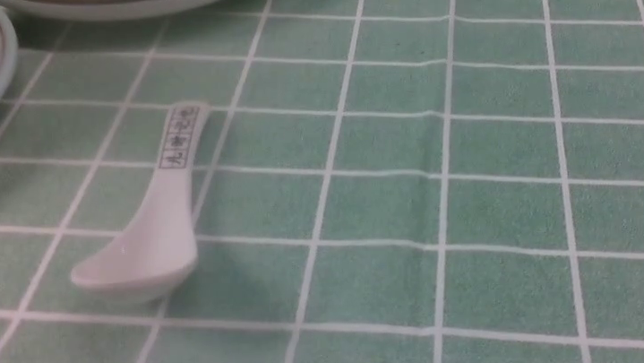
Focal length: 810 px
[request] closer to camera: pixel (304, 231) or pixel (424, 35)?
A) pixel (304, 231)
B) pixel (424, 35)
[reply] A
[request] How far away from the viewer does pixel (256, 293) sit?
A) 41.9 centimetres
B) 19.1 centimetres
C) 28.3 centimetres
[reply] C
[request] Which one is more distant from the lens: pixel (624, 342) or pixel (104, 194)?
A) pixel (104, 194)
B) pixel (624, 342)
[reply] A
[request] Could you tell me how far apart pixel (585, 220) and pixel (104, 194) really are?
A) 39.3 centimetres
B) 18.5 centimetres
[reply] B
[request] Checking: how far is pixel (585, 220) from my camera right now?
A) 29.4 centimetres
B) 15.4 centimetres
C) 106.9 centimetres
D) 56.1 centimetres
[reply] A
